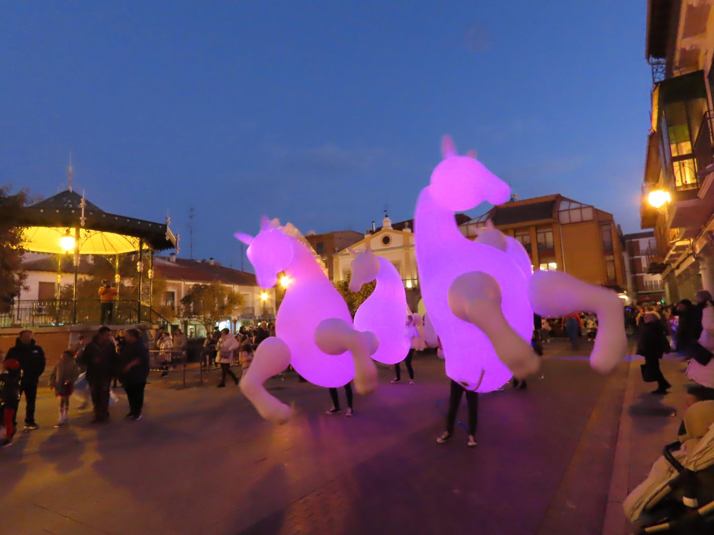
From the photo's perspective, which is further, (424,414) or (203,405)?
(203,405)

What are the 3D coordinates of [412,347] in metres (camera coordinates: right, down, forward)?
(0.65, 0.93, 5.02)

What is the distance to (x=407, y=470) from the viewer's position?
4.66 meters

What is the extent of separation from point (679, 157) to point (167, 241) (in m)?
16.8

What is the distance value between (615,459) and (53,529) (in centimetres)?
557

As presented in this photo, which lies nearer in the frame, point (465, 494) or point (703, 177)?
point (465, 494)

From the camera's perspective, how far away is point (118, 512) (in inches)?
152

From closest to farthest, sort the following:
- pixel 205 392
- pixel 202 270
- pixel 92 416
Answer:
pixel 92 416 → pixel 205 392 → pixel 202 270

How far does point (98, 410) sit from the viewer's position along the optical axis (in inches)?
309

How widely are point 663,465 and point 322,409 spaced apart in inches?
231

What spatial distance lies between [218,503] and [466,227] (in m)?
31.0

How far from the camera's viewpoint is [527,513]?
11.9 feet

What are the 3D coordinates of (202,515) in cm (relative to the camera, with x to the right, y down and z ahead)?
(-135, 217, 377)

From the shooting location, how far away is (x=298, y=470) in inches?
188

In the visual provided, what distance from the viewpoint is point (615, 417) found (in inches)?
268

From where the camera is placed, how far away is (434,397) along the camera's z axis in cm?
866

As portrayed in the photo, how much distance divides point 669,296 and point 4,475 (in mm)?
32454

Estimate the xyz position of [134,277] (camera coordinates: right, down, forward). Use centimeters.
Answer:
(-1334, 61, 2581)

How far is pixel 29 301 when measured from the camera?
13.9 m

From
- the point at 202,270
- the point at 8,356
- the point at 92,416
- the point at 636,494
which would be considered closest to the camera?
the point at 636,494

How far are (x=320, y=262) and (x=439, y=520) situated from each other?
235 cm

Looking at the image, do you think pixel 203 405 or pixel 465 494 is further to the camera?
pixel 203 405

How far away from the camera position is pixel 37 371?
747 cm
